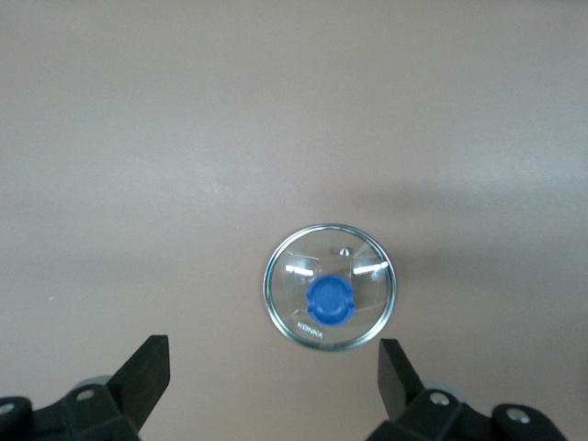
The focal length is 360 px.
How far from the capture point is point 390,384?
131mm

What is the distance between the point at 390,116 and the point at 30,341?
0.59 m

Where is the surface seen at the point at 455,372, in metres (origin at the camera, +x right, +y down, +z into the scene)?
(0.213, 0.200, 0.476)

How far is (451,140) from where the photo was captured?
0.45m

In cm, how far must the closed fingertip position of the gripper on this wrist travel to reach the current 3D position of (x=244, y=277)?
32.3

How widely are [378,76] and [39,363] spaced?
61.9cm

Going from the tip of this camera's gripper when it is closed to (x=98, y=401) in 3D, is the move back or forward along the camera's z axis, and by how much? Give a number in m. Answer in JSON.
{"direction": "back", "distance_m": 0.063}

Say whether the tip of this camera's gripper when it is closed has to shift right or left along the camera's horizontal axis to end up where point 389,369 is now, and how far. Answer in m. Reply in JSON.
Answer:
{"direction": "right", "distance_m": 0.045}

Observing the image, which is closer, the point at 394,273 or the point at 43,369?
the point at 394,273

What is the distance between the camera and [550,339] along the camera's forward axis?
46.3 cm

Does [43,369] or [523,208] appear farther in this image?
[43,369]

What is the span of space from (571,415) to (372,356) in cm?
27.4

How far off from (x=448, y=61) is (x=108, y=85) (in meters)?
0.44

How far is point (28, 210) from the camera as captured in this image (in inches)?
19.33

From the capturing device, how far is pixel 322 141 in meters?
0.46

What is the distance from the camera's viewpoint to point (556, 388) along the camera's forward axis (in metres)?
0.47

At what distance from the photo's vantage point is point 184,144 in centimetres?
46.9

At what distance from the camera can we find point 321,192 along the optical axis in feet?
1.52

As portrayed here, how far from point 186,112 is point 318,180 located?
0.640ft

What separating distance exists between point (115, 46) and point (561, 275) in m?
0.65

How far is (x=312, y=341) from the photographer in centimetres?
48.3

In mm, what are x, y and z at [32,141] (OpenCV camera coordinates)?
(-360, -114, 481)

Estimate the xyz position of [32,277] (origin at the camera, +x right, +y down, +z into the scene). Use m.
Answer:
(-0.375, 0.075, 0.500)

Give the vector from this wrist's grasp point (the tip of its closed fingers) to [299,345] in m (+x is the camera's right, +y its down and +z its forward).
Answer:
(0.015, 0.104, 0.322)
